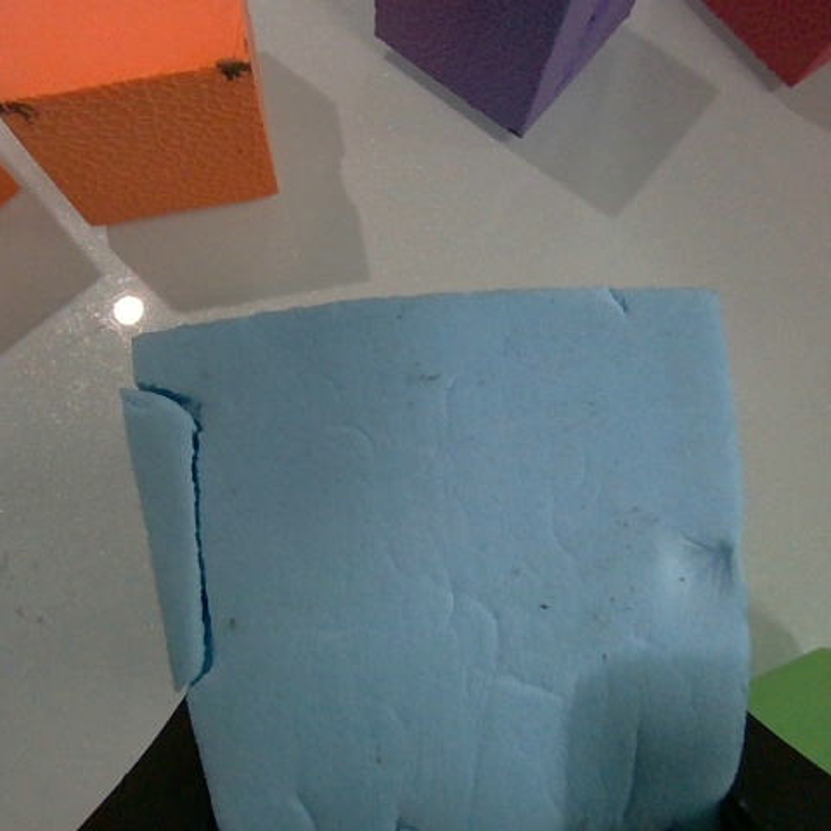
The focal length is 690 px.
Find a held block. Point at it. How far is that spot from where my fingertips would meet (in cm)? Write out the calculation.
Where the fingertips would meet: pixel (406, 571), depth: about 10.2 cm
Held block: pixel (459, 573), depth: about 6.2 cm
Ahead = object depth - fingertip depth = 6.2 - 10.2 = -4.0 cm
Right of the fingertips: about 0.1 cm
Down from the fingertips: about -0.8 cm
Total distance = sqrt(ahead^2 + right^2 + down^2) = sqrt((-4.0)^2 + 0.1^2 + (-0.8)^2) = 4.1 cm
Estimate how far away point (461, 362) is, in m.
0.064
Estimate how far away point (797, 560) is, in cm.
19.8
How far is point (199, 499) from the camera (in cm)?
6.4
